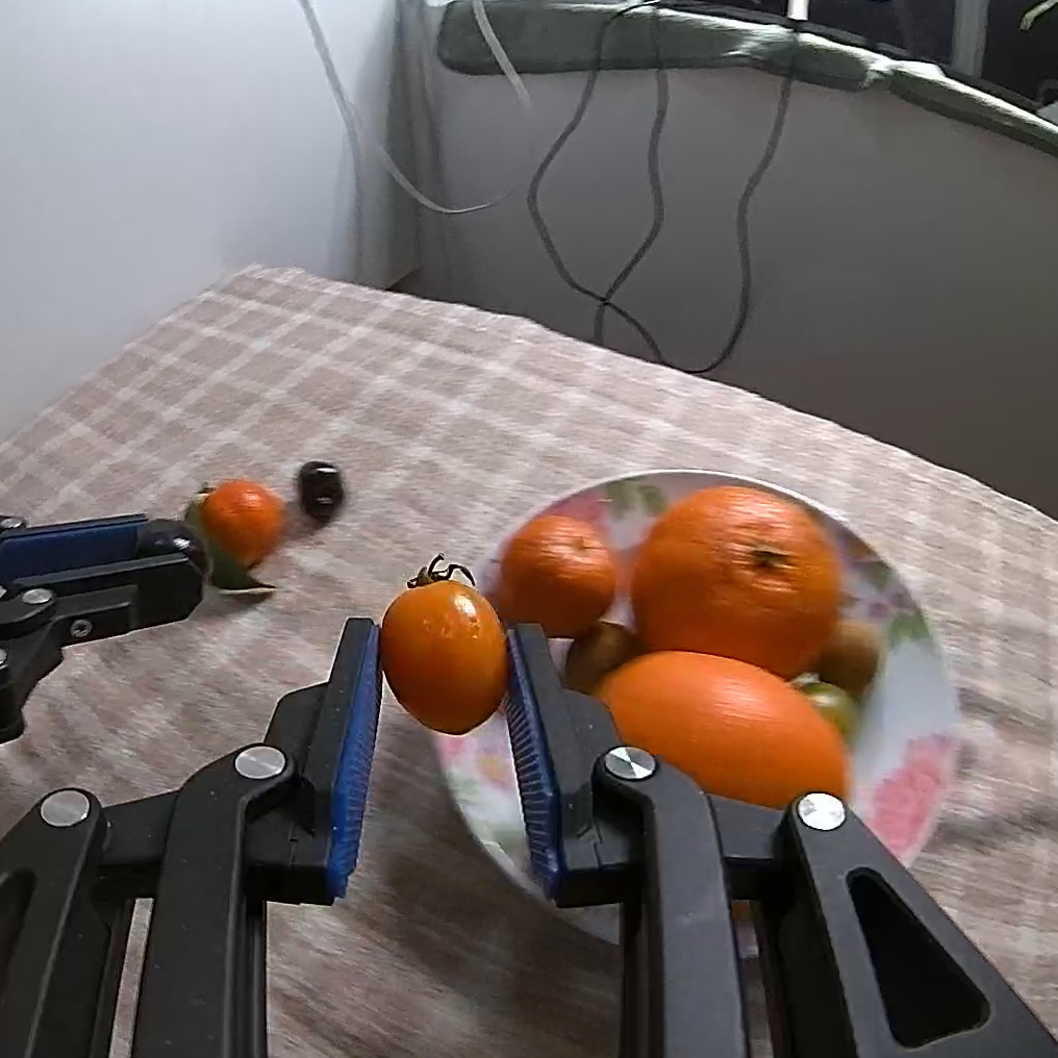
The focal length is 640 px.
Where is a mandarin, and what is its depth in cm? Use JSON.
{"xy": [555, 572], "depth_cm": 18.6}
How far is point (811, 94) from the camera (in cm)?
39.3
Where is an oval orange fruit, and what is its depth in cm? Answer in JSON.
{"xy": [724, 727], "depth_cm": 12.7}
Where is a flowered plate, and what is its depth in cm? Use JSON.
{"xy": [915, 758], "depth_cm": 14.7}
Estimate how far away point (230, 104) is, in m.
0.440
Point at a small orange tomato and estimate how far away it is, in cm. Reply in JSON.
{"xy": [445, 671], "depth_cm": 10.9}
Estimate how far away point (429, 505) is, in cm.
28.6
